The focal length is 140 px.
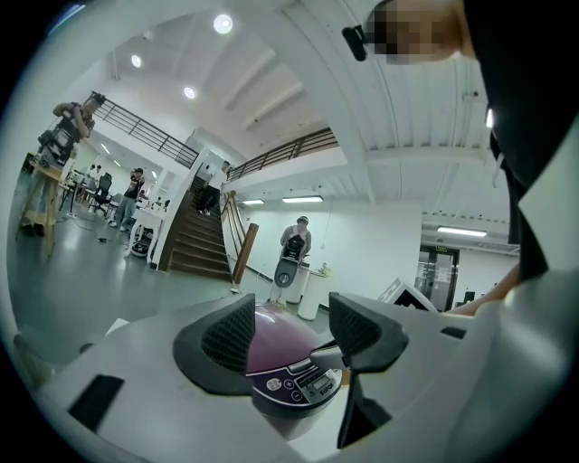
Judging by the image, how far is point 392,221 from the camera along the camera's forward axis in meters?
2.319

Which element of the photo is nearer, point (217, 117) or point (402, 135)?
point (402, 135)

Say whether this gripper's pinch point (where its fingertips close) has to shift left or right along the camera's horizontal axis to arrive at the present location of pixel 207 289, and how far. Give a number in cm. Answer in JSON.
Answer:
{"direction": "left", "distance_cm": 127.3}

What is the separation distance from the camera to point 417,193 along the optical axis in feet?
6.494

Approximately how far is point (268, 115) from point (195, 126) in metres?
3.364

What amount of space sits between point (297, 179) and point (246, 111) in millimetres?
5546

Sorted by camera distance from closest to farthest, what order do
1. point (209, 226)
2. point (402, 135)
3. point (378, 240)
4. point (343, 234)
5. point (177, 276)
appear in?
point (402, 135) < point (177, 276) < point (378, 240) < point (343, 234) < point (209, 226)

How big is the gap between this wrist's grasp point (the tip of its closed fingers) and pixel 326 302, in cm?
294.9

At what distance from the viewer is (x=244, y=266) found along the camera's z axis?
2629mm

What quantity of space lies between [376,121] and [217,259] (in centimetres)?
359.3

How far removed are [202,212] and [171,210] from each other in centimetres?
208.7

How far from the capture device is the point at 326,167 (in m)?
2.037

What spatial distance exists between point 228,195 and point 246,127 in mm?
4397

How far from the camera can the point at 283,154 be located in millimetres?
3279

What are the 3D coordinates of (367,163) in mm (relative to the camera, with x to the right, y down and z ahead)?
(1069, -943, 1676)

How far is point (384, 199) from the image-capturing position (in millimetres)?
2519

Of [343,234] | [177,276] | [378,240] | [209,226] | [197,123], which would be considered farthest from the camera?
[197,123]

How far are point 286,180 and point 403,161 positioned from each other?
2.126 meters

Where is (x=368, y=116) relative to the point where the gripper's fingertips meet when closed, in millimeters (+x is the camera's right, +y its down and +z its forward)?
(885, -1384, 1082)

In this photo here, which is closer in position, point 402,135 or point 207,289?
point 402,135

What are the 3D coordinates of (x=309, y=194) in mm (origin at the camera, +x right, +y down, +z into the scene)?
(466, -924, 3535)

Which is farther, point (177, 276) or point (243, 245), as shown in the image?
point (243, 245)

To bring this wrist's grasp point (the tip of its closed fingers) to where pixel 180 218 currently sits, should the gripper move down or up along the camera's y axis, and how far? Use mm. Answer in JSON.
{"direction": "up", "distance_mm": 226}

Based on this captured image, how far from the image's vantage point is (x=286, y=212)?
4160 millimetres

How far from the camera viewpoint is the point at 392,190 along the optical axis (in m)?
2.243

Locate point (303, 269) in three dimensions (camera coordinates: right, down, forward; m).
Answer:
(0.210, 0.742, 2.489)

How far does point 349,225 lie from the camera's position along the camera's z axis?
2841mm
